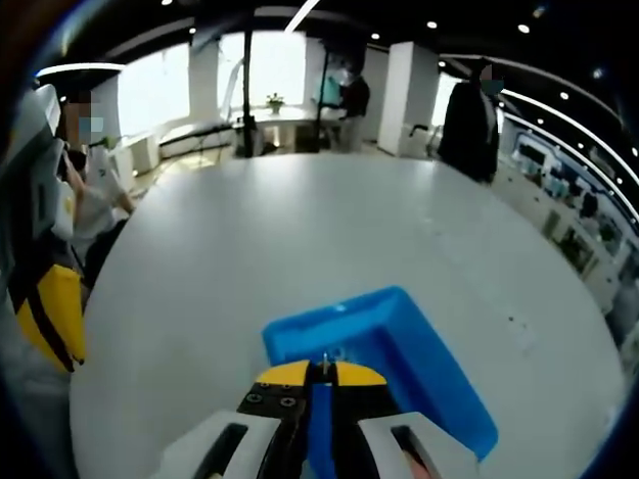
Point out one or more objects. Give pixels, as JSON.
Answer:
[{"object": "tweezers", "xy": [325, 357]}]

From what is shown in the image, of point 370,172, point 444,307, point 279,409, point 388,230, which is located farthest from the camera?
point 370,172

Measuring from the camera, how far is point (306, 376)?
8.3 cm

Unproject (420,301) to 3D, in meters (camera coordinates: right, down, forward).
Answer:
(0.128, 0.078, 0.242)

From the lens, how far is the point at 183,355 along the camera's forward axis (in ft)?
0.538

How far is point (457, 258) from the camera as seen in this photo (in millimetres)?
315

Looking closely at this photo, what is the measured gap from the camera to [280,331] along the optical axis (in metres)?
0.146

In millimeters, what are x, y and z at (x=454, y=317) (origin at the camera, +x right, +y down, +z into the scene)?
(173, 97, 223)

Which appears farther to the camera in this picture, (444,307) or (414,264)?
(414,264)

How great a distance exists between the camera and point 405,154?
2.820 metres

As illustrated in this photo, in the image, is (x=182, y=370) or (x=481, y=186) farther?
(x=481, y=186)

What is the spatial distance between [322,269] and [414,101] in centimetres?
347.8

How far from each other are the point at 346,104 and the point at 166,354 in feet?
6.886

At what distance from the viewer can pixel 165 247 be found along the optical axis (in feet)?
0.947

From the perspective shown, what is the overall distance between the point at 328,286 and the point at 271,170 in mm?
420

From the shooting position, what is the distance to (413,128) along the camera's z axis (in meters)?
2.437

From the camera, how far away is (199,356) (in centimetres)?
16.8

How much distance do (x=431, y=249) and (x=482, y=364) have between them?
0.678 feet
